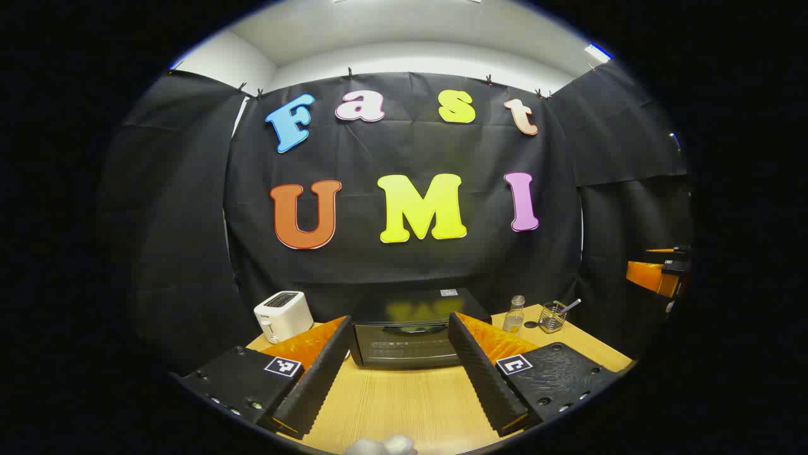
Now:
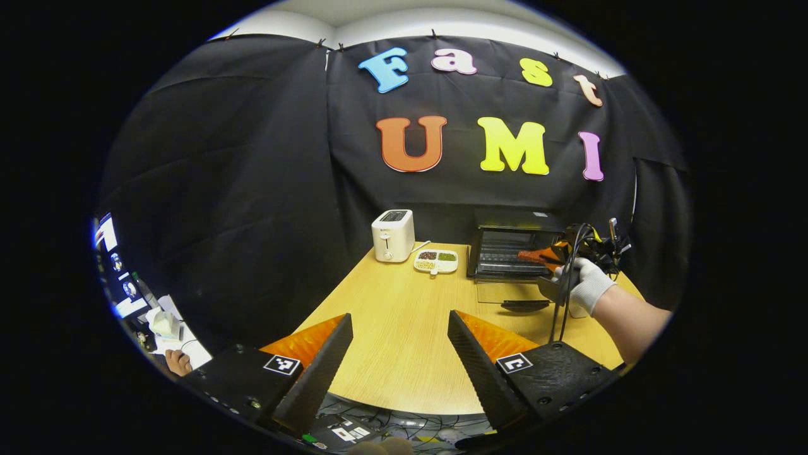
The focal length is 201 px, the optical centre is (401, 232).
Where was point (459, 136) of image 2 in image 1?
[356, 203]
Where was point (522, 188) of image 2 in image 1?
[435, 256]
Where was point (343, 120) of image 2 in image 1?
[241, 186]
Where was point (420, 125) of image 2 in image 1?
[313, 193]
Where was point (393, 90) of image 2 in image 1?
[291, 150]
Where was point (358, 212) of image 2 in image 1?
[258, 287]
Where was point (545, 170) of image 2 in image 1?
[462, 232]
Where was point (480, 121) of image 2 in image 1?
[380, 182]
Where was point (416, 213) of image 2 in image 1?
[310, 295]
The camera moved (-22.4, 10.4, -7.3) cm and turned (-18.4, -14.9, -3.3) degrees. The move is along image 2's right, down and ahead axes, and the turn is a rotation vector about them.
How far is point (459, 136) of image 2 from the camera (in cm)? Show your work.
In image 1: (356, 203)
Lens distortion: too large to triangulate
Depth ≈ 74.8 cm
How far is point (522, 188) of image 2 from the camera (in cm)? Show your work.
In image 1: (435, 256)
Lens distortion: too large to triangulate
Depth ≈ 74.3 cm
